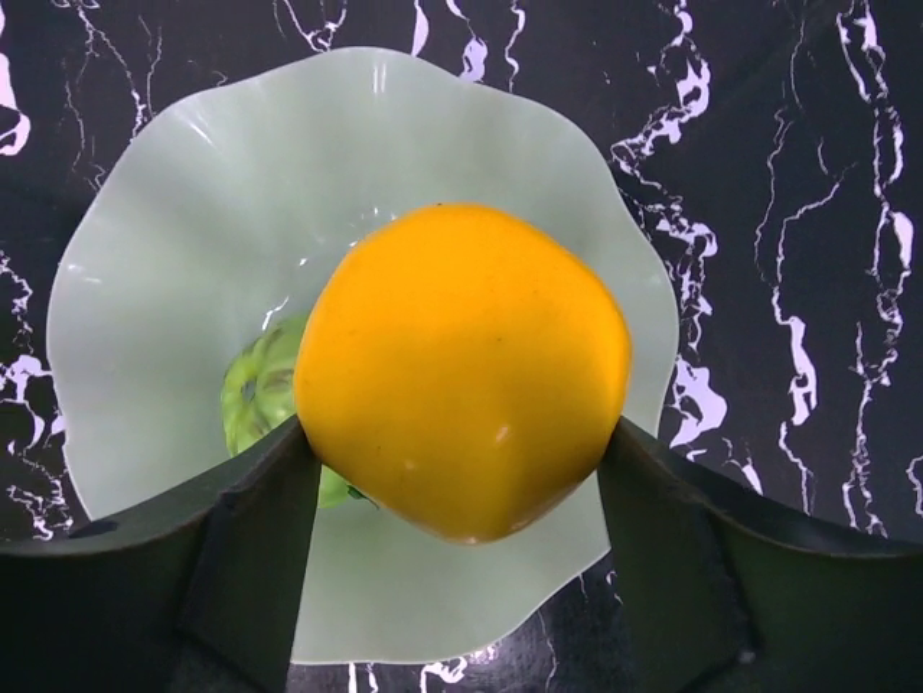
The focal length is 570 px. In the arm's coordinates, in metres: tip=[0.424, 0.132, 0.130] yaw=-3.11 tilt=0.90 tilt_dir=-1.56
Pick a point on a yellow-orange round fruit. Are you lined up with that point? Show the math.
Yellow-orange round fruit: at (462, 361)
Going straight down, the gripper lands at: (460, 426)
Offset right in the image ~ 0.001 m
Offset up in the image ~ 0.017 m
Image right, in the arm's axes = (cos(yaw), sin(yaw)) = (cos(-3.11), sin(-3.11)) = (-1.000, -0.032)
Image up, in the arm's axes = (-sin(yaw), cos(yaw)) = (0.032, -1.000)
Move = offset right * image right + offset up * image up = 0.001 * (-1.000, -0.032) + 0.017 * (0.032, -1.000) = (0.000, -0.017) m
Target = tip + move = (0.424, 0.132) + (0.000, -0.017) = (0.424, 0.115) m
Length of the move = sqrt(0.000**2 + (-0.017)**2) = 0.017 m
Lined up (within 0.02 m)? 0.017 < 0.02, so yes
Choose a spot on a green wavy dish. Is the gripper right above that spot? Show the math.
Green wavy dish: at (173, 246)
Going straight down, the gripper lands at: (460, 426)
Offset right in the image ~ -0.110 m
Offset up in the image ~ 0.065 m
Image right, in the arm's axes = (cos(yaw), sin(yaw)) = (cos(-3.11), sin(-3.11)) = (-1.000, -0.032)
Image up, in the arm's axes = (-sin(yaw), cos(yaw)) = (0.032, -1.000)
Move = offset right * image right + offset up * image up = -0.110 * (-1.000, -0.032) + 0.065 * (0.032, -1.000) = (0.112, -0.061) m
Target = tip + move = (0.424, 0.132) + (0.112, -0.061) = (0.536, 0.071) m
Length of the move = sqrt(0.112**2 + (-0.061)**2) = 0.128 m
Lined up (within 0.02 m)? 0.128 >= 0.02, so no
